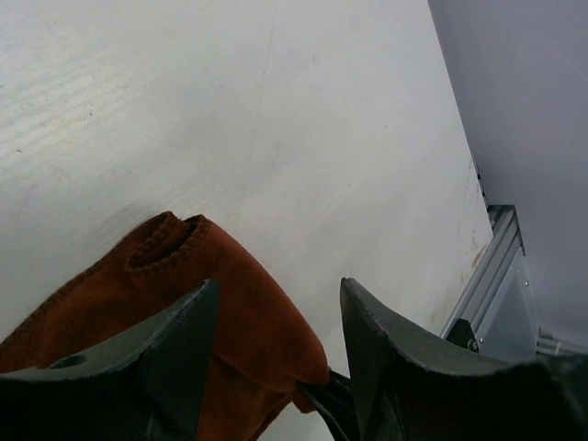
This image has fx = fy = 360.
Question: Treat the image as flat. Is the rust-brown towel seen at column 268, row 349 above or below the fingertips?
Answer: below

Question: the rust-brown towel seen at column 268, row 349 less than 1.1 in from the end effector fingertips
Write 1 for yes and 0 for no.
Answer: 0

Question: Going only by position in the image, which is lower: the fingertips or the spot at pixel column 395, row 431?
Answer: the spot at pixel column 395, row 431

